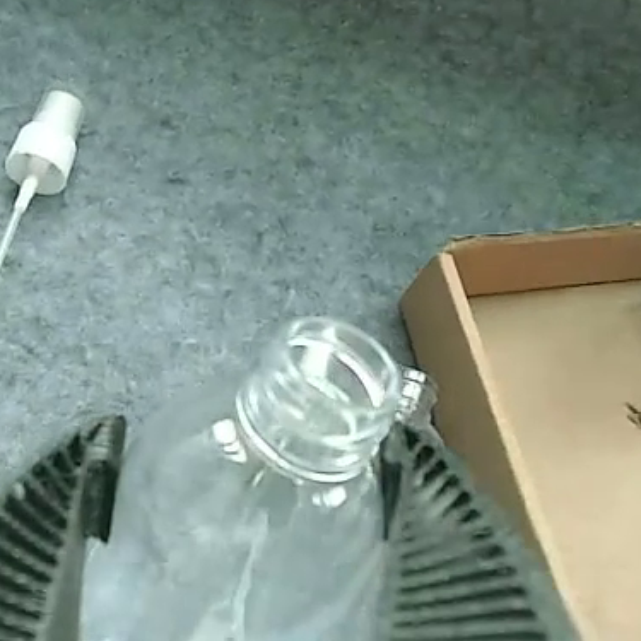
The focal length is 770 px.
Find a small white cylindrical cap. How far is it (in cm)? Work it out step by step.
Location: (47, 139)
Edges: (23, 129), (76, 153)
Size in pixels = √((76 - 23)² + (153 - 129)²) = 58 px
Physical size ≈ 2.1 cm
Distance = focal length · physical size / size in pixels = 770 · 2.1 / 58 = 27.9 cm
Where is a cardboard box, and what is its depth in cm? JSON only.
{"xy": [525, 323], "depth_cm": 30.4}
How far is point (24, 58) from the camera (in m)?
0.322
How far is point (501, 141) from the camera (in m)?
0.348
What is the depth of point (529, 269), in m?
0.294
